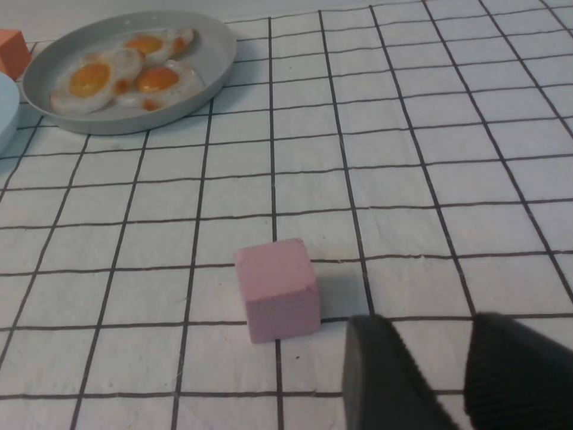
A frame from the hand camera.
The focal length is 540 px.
**Question:** Would a 7 cm slot accommodate the pink foam cube widthwise? Answer yes or no.
**Answer:** Yes

**Question:** Find the distance between the pink foam cube and the camera. Give it in centimetres.
**Answer:** 24.6

